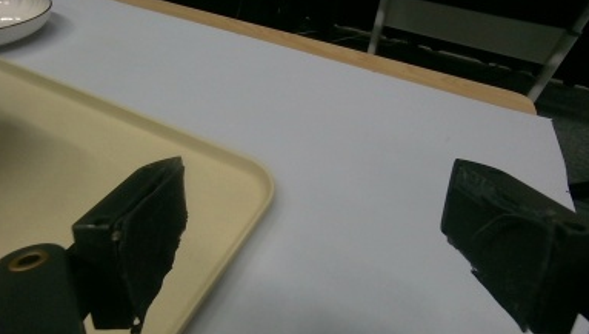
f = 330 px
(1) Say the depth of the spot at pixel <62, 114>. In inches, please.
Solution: Approx. 11.4 inches
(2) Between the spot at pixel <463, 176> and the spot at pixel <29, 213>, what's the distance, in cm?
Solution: Approx. 25.3 centimetres
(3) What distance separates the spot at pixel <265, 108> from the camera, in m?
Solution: Approx. 0.334 metres
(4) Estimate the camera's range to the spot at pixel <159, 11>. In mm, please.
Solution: Approx. 556 millimetres
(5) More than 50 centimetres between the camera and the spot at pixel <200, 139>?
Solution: No
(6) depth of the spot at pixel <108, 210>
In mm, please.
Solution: Approx. 66 millimetres
